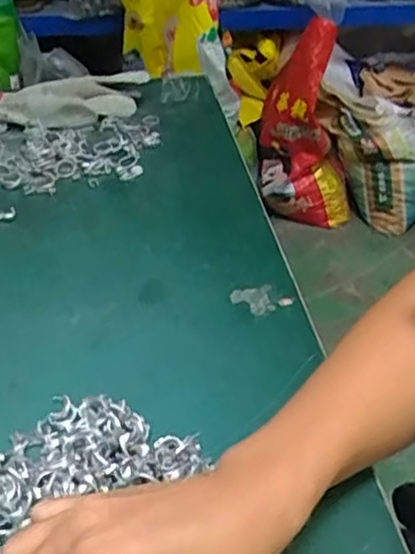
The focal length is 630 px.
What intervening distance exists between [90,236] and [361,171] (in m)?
1.51

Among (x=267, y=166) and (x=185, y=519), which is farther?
(x=267, y=166)

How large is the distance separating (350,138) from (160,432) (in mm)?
1644

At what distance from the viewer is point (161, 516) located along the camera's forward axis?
0.26m

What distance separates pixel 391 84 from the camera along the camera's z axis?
193.6 cm

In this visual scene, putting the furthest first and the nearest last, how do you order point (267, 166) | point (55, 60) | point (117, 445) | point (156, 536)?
1. point (267, 166)
2. point (55, 60)
3. point (117, 445)
4. point (156, 536)

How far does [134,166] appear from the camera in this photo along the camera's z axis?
0.66 meters

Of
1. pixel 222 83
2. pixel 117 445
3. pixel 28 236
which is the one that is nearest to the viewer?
pixel 117 445

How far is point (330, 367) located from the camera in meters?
0.36

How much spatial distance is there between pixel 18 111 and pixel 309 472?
1.886 feet

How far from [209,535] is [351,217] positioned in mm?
1763

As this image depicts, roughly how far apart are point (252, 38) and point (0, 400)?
5.350 ft

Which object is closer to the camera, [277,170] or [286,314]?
[286,314]

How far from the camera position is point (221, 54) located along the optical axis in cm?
164.0

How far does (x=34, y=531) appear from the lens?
28.5cm

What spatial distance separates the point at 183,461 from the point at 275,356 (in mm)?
109

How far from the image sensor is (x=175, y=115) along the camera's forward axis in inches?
30.19

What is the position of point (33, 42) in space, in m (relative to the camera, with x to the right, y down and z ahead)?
(-0.475, -0.638, 1.677)

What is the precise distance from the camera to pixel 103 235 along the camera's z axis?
1.820ft

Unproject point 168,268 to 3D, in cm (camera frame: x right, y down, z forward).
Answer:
(-3.2, -0.7, 52.3)

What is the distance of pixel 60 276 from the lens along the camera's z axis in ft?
1.67

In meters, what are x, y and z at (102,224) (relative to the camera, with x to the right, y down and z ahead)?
(-0.095, -0.048, 0.571)

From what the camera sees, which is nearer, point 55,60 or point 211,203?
point 211,203
